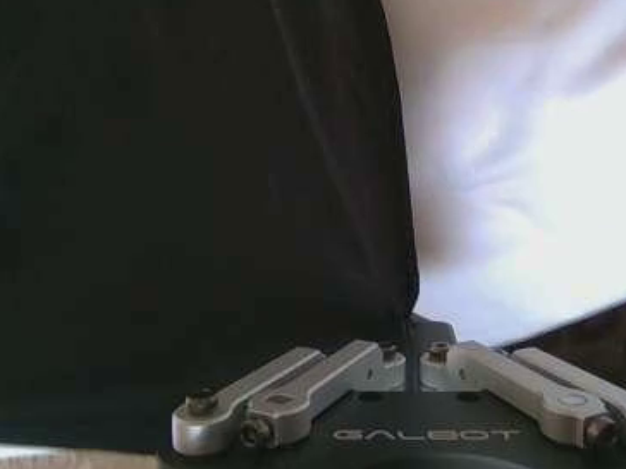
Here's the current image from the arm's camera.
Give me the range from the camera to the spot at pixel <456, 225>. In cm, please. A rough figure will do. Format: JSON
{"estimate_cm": 27}

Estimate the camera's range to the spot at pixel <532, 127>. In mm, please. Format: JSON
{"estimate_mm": 216}

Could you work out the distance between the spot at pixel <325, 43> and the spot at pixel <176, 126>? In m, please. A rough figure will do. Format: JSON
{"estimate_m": 0.08}

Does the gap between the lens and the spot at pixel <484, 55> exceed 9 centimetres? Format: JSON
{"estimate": true}

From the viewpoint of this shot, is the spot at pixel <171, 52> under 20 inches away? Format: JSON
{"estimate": true}

